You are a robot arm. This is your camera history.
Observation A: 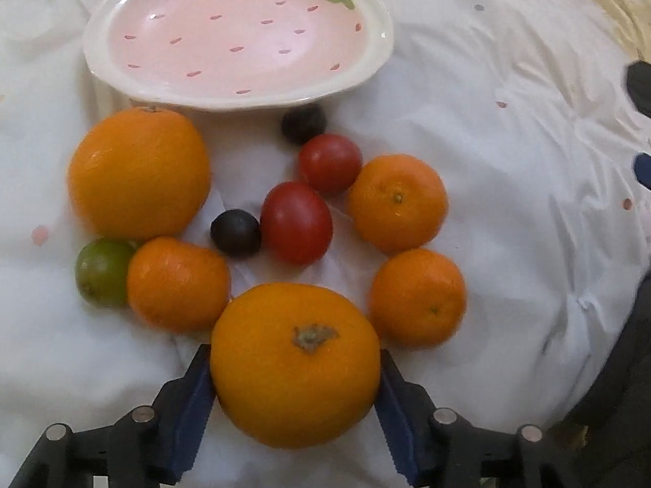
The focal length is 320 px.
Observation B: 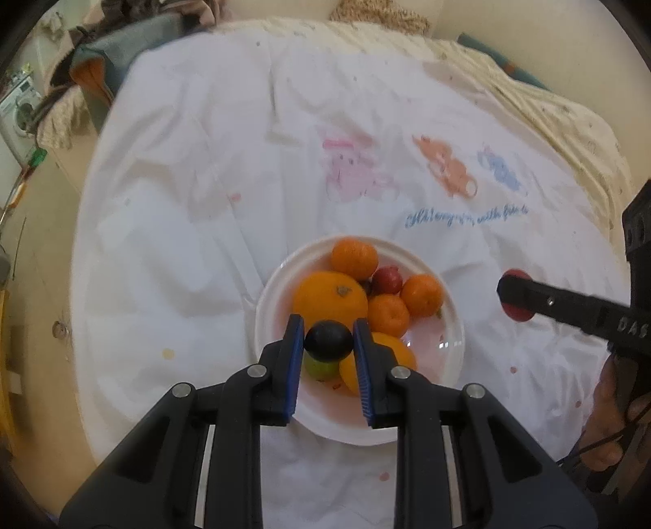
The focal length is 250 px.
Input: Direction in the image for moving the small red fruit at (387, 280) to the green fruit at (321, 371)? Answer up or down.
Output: down
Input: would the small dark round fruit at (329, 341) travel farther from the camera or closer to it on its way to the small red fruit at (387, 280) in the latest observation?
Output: farther
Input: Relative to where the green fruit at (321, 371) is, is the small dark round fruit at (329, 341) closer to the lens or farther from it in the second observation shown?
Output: closer
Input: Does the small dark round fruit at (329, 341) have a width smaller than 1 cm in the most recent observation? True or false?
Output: False.
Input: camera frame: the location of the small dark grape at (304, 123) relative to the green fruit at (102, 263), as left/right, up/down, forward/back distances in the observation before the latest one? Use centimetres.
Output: right: 8.1, up: 7.2, forward: 3.8
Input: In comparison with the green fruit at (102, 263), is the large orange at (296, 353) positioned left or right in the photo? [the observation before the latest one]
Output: right
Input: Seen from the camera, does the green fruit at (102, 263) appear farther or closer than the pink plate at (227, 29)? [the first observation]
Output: closer
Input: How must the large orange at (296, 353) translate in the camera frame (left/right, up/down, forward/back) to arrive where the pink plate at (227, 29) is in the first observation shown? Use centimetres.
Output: left: 4.5, up: 18.7, forward: 7.6
